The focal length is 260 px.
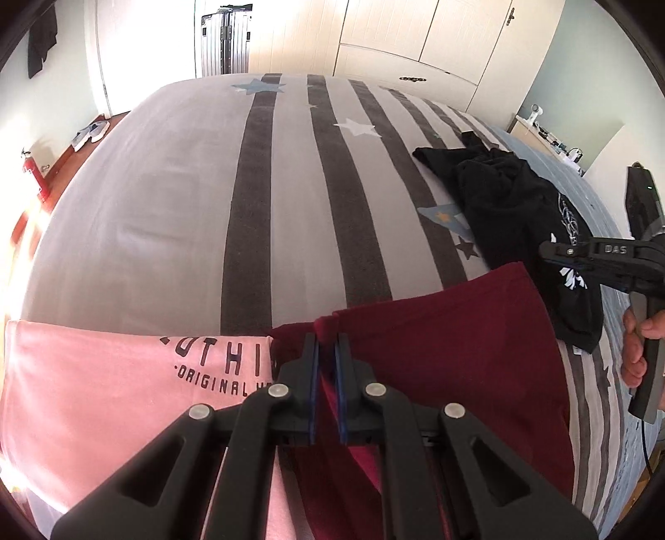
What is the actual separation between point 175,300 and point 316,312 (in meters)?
0.121

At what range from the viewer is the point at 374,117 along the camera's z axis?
0.404 m

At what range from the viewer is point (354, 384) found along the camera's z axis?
0.078m

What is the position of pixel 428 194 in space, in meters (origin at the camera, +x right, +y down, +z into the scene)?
(0.137, -0.107, 0.314)

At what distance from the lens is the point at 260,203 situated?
257 millimetres

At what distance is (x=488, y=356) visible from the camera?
0.193m

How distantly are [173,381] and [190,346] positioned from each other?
0.086ft

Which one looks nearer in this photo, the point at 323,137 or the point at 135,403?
the point at 135,403

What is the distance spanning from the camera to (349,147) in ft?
1.098

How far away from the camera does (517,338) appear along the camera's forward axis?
20.8cm

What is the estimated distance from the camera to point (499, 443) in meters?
0.046

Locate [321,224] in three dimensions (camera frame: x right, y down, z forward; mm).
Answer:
(-5, -50, 254)

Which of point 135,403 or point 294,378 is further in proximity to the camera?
point 135,403

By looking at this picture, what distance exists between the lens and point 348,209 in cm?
27.0

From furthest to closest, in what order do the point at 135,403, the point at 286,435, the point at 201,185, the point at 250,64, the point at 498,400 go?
the point at 250,64
the point at 201,185
the point at 498,400
the point at 135,403
the point at 286,435

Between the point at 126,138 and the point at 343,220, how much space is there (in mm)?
410

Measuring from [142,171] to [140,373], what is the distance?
272 mm
